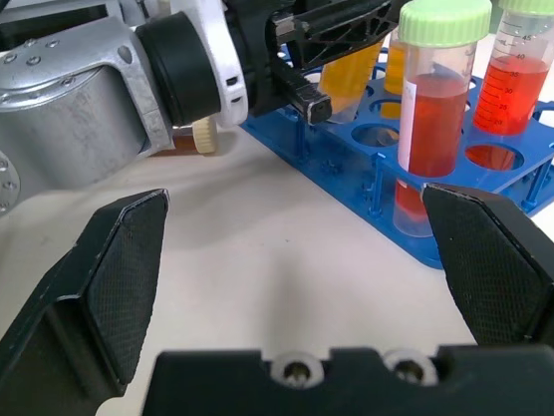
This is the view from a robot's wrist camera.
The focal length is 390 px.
Question: Which of these two is further from the camera: point column 276, row 329, point column 230, row 137?
a) point column 230, row 137
b) point column 276, row 329
Answer: a)

Question: Is it point column 91, row 259 or point column 479, row 403 that's farther from the camera?
a) point column 479, row 403
b) point column 91, row 259
Answer: b)

Question: Which of point column 432, row 96 and point column 123, row 224 is at the front, depth-wise?
a) point column 432, row 96
b) point column 123, row 224
Answer: b)

Question: What depth would a depth sensor at the camera report for point column 86, row 395?
a) 139 millimetres
b) 66 millimetres
Answer: b)

Question: Determine the distance from point column 432, row 96 to point column 230, row 137.
a) 533 millimetres
b) 184 millimetres
c) 374 millimetres
d) 262 millimetres
Answer: b)

